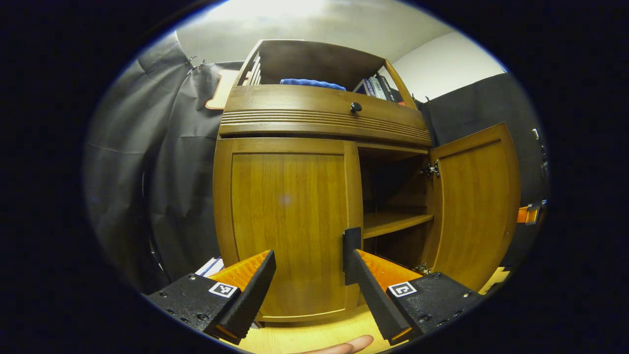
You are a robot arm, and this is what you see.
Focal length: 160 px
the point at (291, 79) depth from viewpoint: 32.2 centimeters
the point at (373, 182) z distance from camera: 67.8 centimeters
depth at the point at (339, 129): 29.0 centimeters
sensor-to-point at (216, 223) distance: 21.3 centimeters
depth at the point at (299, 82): 32.2 centimeters
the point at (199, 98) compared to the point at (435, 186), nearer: the point at (435, 186)
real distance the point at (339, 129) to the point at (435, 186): 33.2 centimeters
